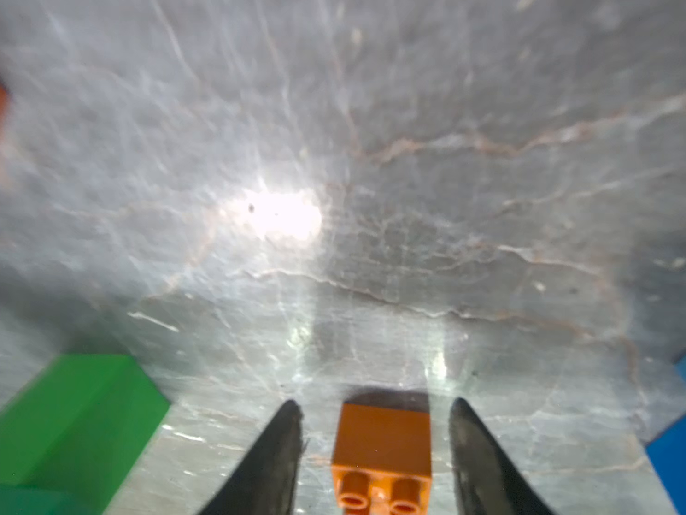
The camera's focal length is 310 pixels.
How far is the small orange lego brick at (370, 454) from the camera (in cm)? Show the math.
Real size: about 3.1 cm
Endpoints: (333, 454), (431, 454)
Size in pixels = 431 - 333 = 98 px
Depth = focal length * real size / size in pixels = 310 * 3.1 / 98 = 9.8 cm
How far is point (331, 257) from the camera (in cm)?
7.8
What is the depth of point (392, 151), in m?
0.06
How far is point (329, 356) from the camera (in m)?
0.10
